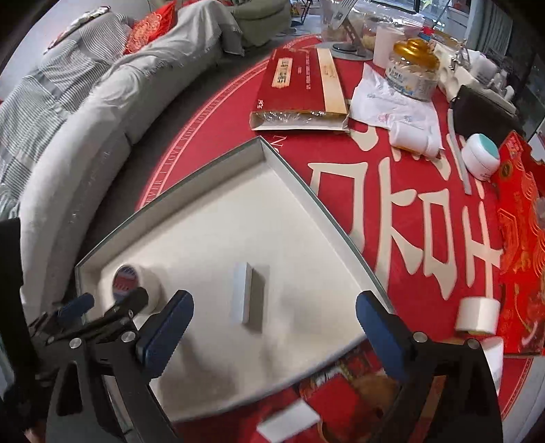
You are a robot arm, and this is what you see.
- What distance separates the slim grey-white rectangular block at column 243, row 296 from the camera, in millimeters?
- ~155 millimeters
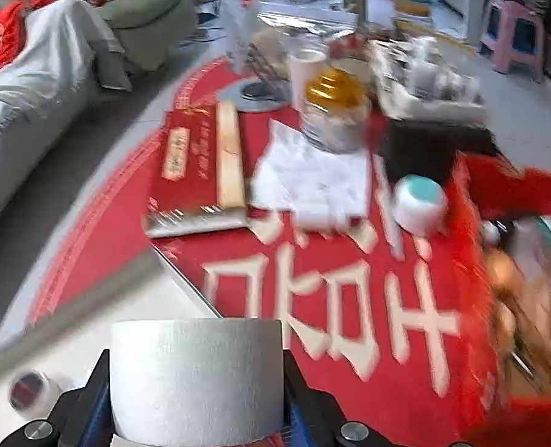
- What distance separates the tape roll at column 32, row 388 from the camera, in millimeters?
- ~279 millimeters
